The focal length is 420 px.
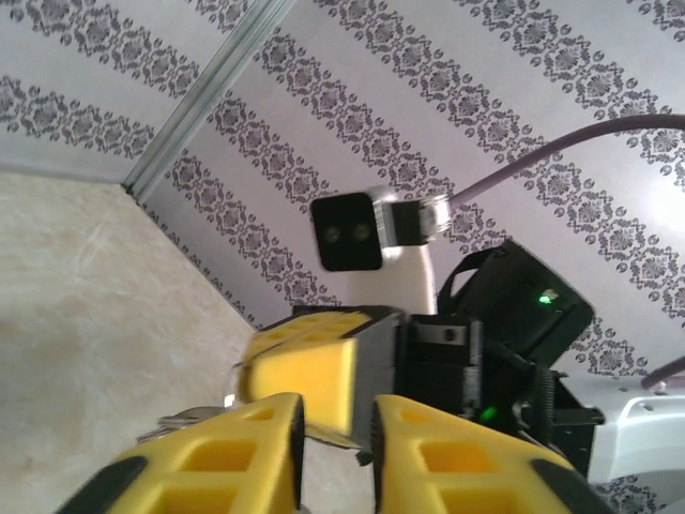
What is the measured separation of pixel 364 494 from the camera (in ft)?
1.770

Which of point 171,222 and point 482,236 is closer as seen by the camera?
point 482,236

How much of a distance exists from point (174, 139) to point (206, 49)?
0.164 metres

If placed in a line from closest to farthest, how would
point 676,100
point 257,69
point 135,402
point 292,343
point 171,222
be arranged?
1. point 292,343
2. point 135,402
3. point 676,100
4. point 257,69
5. point 171,222

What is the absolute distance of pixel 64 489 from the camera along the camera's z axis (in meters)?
0.298

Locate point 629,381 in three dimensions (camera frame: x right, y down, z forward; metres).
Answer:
(0.215, 0.089, 0.304)

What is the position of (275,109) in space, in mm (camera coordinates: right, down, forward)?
(-103, -259, 723)

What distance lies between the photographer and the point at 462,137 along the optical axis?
0.652 metres

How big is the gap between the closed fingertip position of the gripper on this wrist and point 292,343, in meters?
0.069

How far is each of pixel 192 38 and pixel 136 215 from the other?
11.43 inches

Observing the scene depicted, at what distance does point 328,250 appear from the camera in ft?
0.739

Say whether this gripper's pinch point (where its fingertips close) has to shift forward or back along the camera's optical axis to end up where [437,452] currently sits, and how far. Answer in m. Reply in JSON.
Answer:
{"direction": "back", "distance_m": 0.022}

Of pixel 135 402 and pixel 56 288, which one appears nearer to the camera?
pixel 135 402

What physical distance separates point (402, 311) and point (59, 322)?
364 millimetres

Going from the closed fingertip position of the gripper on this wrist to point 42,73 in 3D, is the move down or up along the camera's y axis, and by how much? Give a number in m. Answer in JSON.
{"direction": "up", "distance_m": 0.263}

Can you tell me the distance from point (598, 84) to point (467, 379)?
0.607 metres

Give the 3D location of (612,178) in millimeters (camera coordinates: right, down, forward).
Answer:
(403, -119, 605)

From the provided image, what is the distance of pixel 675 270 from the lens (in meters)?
0.597

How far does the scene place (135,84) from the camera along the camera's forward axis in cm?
62.8

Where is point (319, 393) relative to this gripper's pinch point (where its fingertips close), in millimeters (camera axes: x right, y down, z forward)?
(-6, 13, 55)

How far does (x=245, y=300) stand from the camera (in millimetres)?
763

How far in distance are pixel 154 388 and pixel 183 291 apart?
0.651 feet

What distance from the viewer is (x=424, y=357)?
0.202 meters

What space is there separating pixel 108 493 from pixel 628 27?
0.776m

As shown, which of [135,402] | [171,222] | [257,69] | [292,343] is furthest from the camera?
[171,222]

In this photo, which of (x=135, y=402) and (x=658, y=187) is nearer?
(x=135, y=402)

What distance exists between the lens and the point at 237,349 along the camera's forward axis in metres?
0.589
